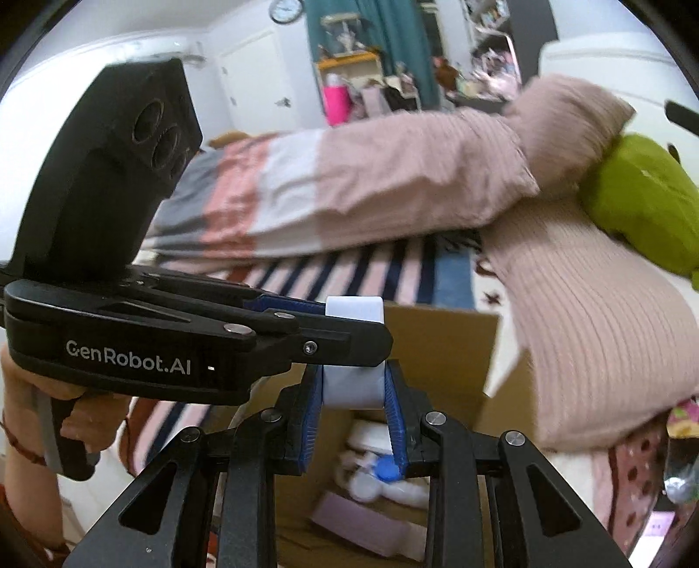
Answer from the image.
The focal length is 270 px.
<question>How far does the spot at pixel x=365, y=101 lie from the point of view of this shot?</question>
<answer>Approx. 1989 millimeters.</answer>
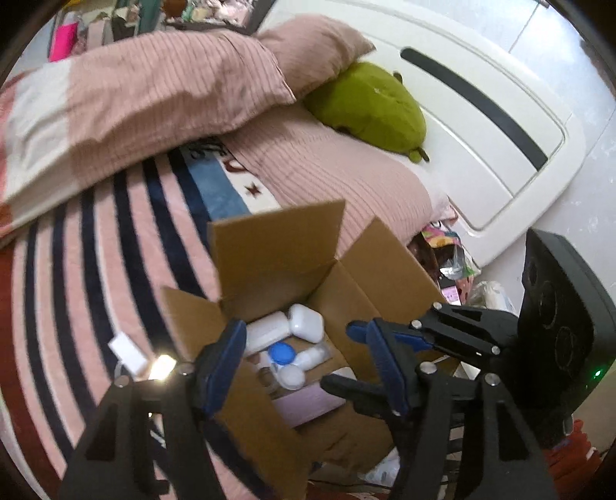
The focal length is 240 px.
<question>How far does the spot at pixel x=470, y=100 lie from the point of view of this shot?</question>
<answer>Approx. 412 millimeters.</answer>
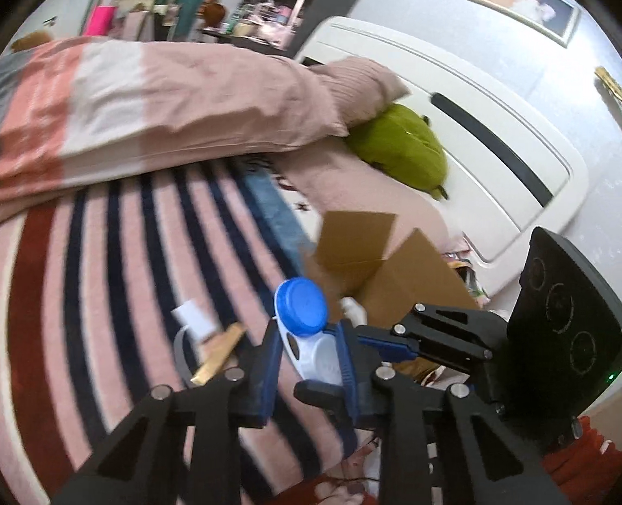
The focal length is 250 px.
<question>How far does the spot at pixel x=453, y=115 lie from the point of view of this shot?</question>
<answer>Approx. 650 millimeters.</answer>
